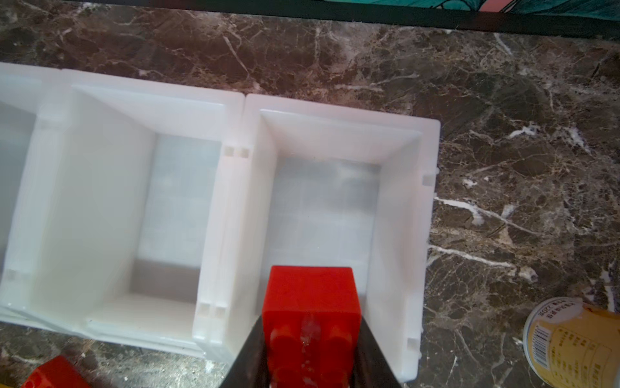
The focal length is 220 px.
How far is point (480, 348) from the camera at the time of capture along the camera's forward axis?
19.6cm

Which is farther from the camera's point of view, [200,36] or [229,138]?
[200,36]

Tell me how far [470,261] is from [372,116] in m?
0.17

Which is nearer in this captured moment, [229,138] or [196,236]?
[229,138]

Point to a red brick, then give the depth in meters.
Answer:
(310, 295), 0.071 meters

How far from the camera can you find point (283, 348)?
2.64 inches

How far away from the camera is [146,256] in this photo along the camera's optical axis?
0.20 meters

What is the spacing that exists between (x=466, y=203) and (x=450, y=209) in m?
0.02

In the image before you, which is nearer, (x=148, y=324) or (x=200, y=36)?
(x=148, y=324)

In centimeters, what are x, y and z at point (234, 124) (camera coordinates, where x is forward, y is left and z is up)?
(13.3, 4.4, 4.2)

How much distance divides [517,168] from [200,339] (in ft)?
0.95

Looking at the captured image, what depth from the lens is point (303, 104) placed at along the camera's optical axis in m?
0.13

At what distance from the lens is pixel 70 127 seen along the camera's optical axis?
0.453 feet

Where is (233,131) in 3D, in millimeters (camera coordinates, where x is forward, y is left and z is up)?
(133, 45, 38)

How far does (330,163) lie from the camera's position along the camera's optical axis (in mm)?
206

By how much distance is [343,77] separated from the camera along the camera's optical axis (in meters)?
0.21

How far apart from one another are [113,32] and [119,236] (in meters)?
0.20

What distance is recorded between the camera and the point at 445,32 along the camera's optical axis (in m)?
0.22
